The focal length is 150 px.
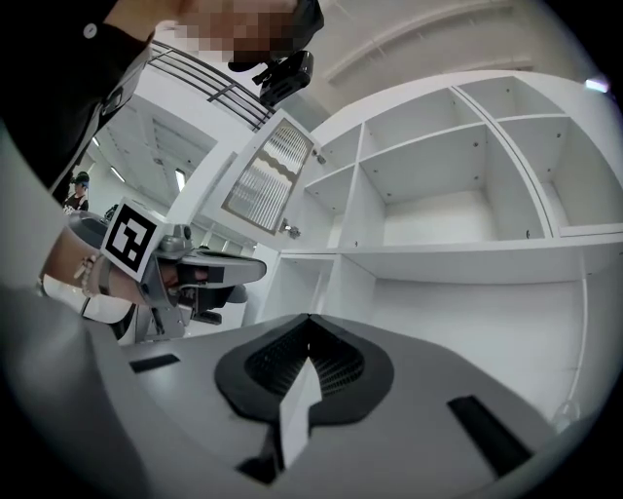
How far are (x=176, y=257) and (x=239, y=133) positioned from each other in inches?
82.99

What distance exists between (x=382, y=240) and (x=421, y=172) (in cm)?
27.2

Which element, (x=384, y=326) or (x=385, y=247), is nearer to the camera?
(x=385, y=247)

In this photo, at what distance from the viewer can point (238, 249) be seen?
6534 mm

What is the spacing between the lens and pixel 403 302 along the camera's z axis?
397 mm

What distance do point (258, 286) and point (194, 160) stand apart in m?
2.71

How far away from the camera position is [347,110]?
1572mm

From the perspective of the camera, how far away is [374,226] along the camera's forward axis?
47.8cm

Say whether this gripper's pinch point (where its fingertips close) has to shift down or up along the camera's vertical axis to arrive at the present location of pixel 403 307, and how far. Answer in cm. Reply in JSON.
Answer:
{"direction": "down", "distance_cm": 15.0}

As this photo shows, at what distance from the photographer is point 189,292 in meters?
0.15

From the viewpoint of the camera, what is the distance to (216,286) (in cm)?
14.8

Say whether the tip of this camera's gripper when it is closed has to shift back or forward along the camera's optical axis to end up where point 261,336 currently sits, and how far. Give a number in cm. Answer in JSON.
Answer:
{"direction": "back", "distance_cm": 3.7}

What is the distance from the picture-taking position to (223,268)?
5.92 inches

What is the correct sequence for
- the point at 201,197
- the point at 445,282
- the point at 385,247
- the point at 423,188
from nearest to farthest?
the point at 385,247
the point at 445,282
the point at 423,188
the point at 201,197

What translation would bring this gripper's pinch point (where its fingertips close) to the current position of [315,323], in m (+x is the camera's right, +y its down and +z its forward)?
(0.009, 0.001, -0.015)

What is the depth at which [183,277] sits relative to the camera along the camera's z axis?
5.10 inches

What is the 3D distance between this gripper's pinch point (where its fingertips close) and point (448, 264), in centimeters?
29.3

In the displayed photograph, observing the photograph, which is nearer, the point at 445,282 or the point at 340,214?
the point at 445,282

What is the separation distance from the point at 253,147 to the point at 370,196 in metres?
0.48

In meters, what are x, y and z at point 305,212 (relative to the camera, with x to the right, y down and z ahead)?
(-0.033, -0.129, 0.645)

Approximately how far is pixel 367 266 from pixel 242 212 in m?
0.43

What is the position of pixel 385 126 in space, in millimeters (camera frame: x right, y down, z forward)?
(334, -527, 524)

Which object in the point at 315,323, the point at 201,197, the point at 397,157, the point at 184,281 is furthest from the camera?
the point at 201,197

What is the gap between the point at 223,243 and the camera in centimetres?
590.3

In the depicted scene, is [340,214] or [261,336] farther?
[340,214]

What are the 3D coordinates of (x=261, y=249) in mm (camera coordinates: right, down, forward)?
(-523, 82, 1446)

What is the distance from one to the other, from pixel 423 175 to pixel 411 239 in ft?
0.72
